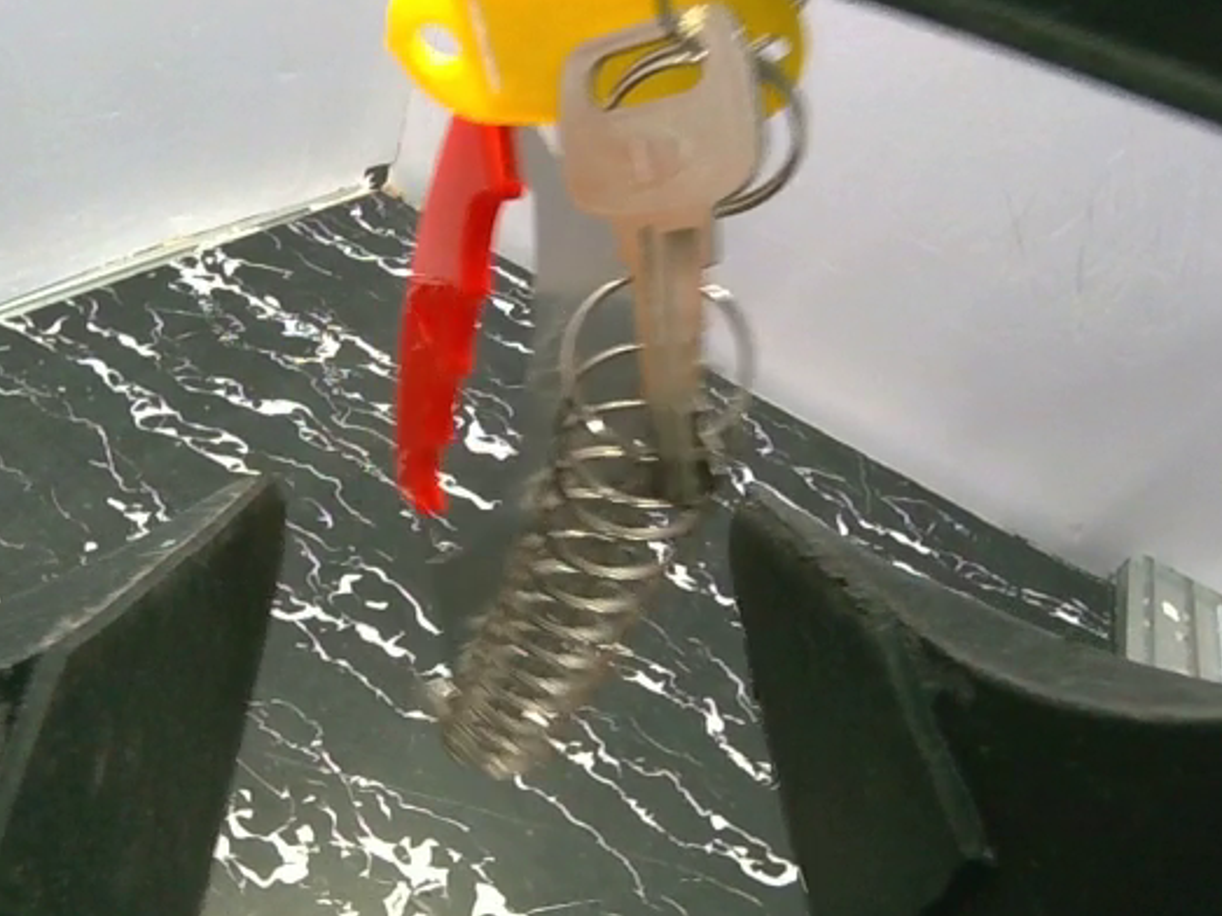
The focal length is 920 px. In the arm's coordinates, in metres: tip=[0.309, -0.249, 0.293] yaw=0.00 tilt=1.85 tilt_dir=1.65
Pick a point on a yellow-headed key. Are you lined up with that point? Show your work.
Yellow-headed key: pixel (552, 26)
Going straight down, the gripper lands: below the picture
Gap right in the picture: about -0.014 m
Gap up in the picture: about -0.012 m (measured in the arm's xy plane; from this camera angle, the point appears above the landing spot)
Picture right, in the arm's axes = (cos(yaw), sin(yaw)) = (cos(0.00), sin(0.00)) = (1.000, 0.000)
Picture up, in the arm's axes = (-sin(yaw), cos(yaw)) = (0.000, 1.000)
Move = gap right * picture right + gap up * picture up = -0.014 * (1.000, 0.000) + (-0.012) * (0.000, 1.000) = (-0.014, -0.012) m
Target = tip + move = (0.309, -0.249) + (-0.014, -0.012) = (0.295, -0.261) m
Length of the move = sqrt((-0.014)^2 + (-0.012)^2) = 0.018 m
Lined up (within 0.02 m)? 0.018 < 0.02, so yes
